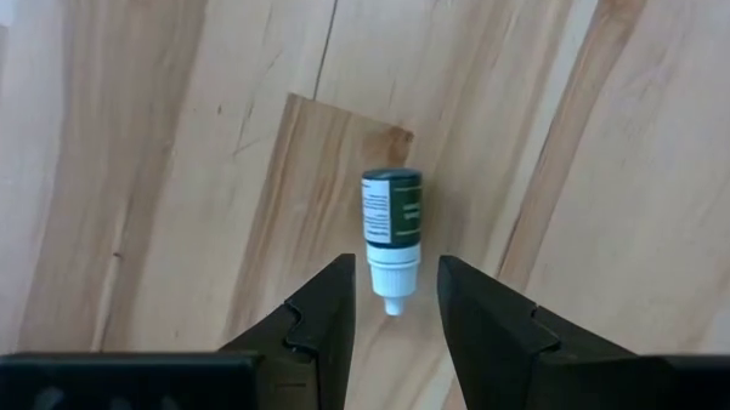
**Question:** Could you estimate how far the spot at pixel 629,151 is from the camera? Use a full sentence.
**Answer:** The spot at pixel 629,151 lies at roughly 14.0 cm from the camera.

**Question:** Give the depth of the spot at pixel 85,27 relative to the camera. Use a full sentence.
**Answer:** The camera is separated from the spot at pixel 85,27 by 12.4 cm.

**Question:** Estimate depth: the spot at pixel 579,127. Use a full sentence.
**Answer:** From where the picture was taken, the spot at pixel 579,127 is about 13.8 cm away.

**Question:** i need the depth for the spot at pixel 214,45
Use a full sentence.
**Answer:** The depth of the spot at pixel 214,45 is 12.7 cm.

